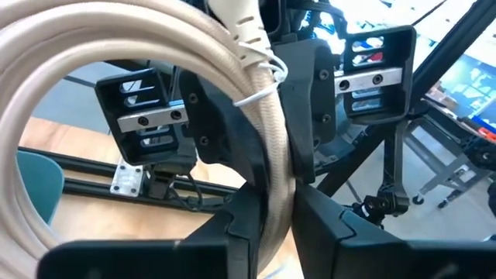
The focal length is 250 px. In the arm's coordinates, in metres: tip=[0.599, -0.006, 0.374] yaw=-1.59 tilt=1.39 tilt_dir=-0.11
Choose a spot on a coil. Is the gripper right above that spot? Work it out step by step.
Coil: at (154, 46)
Spot straight below the gripper: (273, 186)
Error right in the picture ~ -0.063 m
Error up in the picture ~ 0.007 m
Picture right, in the arm's axes = (cos(yaw), sin(yaw)) = (cos(-1.59), sin(-1.59)) = (-0.019, -1.000)
Picture up, in the arm's axes = (-sin(yaw), cos(yaw)) = (1.000, -0.019)
Move = error right * picture right + error up * picture up = -0.063 * (-0.019, -1.000) + 0.007 * (1.000, -0.019) = (0.008, 0.063) m
New position = tip + move = (0.599, -0.006) + (0.008, 0.063) = (0.607, 0.057) m
Distance to move = sqrt(0.008**2 + 0.063**2) = 0.064 m
Lined up (within 0.02 m)? 0.064 >= 0.02, so no
